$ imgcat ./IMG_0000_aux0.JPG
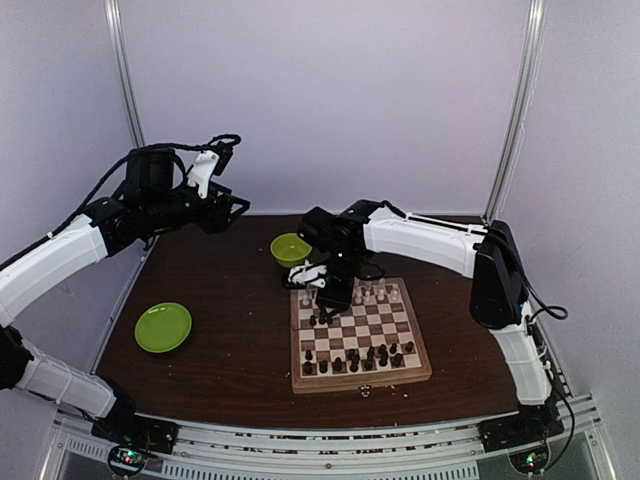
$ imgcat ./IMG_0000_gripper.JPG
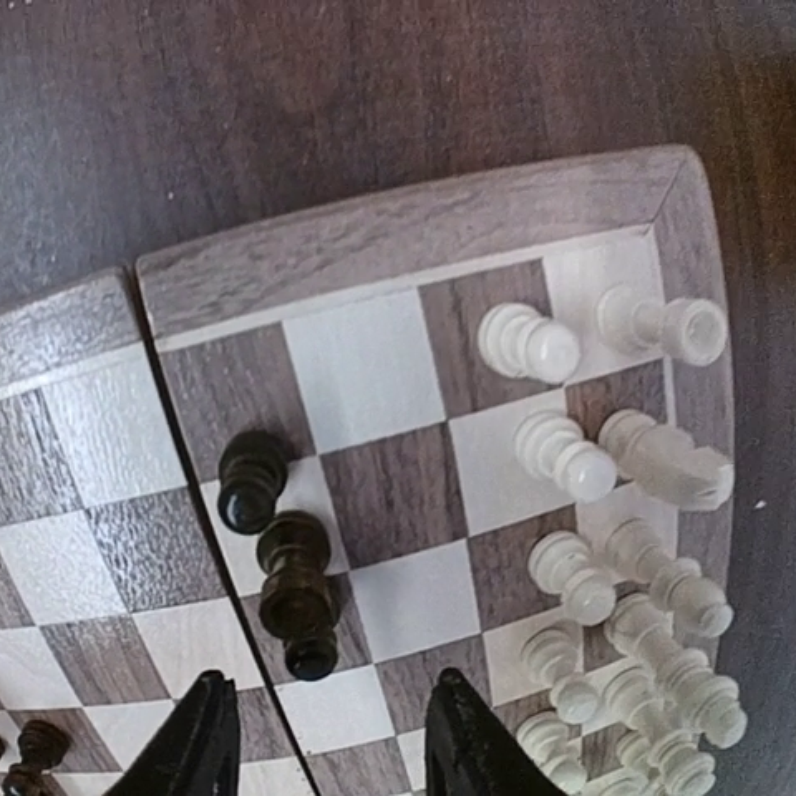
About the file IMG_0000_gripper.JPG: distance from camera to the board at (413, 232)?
About 4.5 inches from the camera.
